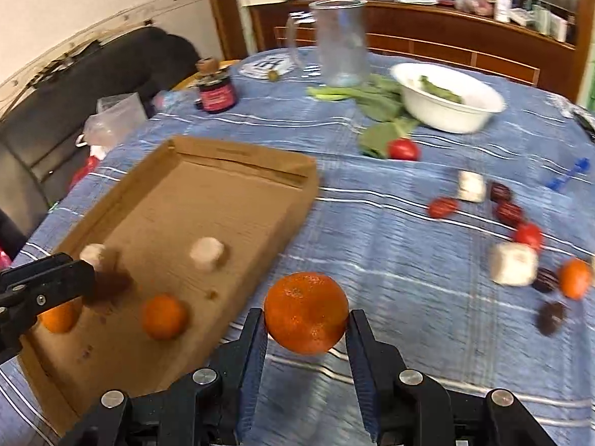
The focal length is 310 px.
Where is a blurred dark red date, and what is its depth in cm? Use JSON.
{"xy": [111, 284], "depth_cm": 25.1}
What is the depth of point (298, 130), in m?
0.378
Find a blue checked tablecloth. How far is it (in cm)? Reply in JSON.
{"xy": [409, 342], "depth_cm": 19.4}
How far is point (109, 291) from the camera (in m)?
0.245
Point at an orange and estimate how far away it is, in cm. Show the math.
Position in the image: (306, 312)
Edge pixels: (263, 305), (347, 321)
Apparent size = sqrt((347 - 263)^2 + (321 - 305)^2) = 86 px
Physical size ≈ 3.2 cm
Depth = focal length * physical size / apparent size = 310 * 3.2 / 86 = 11.5 cm
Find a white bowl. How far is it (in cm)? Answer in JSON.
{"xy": [449, 102], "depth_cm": 29.4}
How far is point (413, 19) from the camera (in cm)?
70.9
